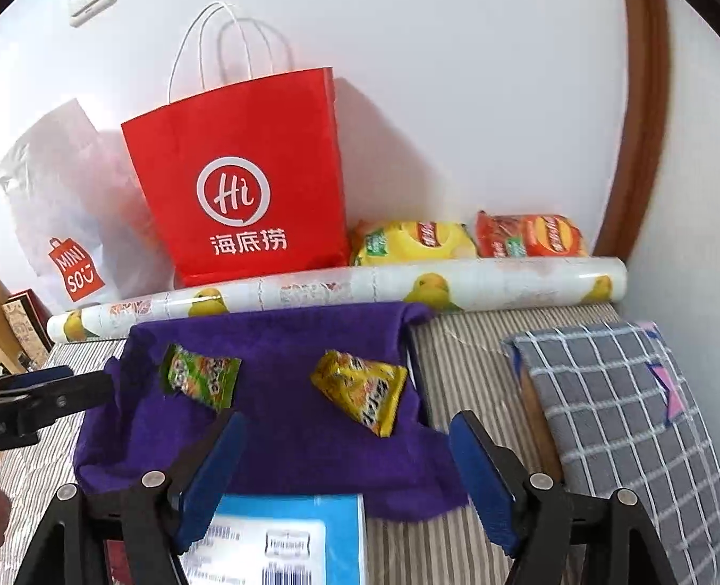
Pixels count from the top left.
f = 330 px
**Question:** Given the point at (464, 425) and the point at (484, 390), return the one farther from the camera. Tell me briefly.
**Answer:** Farther: the point at (484, 390)

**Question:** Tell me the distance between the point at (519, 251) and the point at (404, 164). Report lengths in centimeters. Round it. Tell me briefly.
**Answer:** Just about 20 cm.

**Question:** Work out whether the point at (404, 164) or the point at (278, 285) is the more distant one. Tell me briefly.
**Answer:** The point at (404, 164), by depth.

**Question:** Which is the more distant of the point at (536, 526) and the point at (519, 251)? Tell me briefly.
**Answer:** It would be the point at (519, 251).

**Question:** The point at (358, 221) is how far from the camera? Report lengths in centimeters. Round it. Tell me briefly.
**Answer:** It's roughly 48 cm from the lens.

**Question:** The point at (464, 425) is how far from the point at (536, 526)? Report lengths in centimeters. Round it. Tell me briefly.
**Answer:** Best guess: 4 cm.

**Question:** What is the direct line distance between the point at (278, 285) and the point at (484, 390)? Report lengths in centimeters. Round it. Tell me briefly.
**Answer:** approx 24 cm

